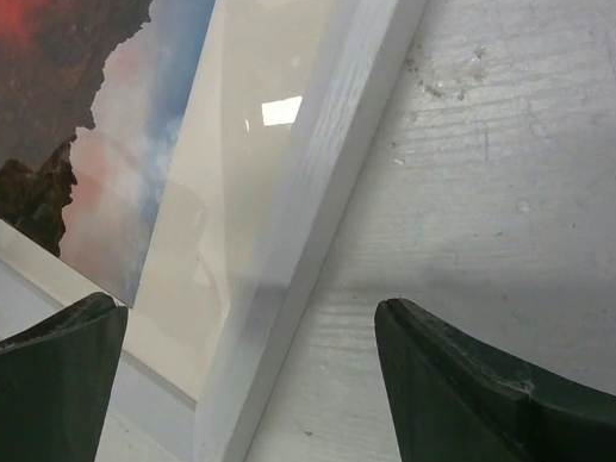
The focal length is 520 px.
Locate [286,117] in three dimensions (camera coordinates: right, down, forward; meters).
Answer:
(-0.008, -0.040, 0.181)

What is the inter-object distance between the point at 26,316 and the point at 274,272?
0.492ft

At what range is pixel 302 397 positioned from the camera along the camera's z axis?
0.656 ft

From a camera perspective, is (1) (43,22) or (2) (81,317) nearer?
(2) (81,317)

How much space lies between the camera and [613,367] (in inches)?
6.09

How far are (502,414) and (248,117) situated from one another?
14.0 centimetres

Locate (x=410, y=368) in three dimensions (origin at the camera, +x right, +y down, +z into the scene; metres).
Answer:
(0.023, 0.031, 0.120)

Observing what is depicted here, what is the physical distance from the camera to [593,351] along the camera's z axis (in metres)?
0.16

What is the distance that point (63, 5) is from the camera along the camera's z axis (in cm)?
21.6

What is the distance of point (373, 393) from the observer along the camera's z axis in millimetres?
187

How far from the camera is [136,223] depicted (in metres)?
0.22

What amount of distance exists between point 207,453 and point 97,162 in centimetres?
13.4

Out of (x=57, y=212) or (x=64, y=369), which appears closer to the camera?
(x=64, y=369)

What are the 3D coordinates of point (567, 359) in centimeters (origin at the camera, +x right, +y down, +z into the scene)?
(7.6, 3.8, 15.9)

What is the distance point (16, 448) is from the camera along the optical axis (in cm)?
7.8

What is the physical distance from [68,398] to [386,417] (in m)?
0.12

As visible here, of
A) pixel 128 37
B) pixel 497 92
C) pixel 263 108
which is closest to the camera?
pixel 497 92

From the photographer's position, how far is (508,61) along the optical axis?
155 millimetres

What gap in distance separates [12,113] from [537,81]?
0.754 ft

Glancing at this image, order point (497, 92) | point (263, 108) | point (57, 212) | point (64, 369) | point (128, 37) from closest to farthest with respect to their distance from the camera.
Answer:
point (64, 369) < point (497, 92) < point (263, 108) < point (128, 37) < point (57, 212)

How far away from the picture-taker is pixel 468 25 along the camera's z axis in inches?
6.19

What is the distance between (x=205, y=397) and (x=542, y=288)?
0.13 m
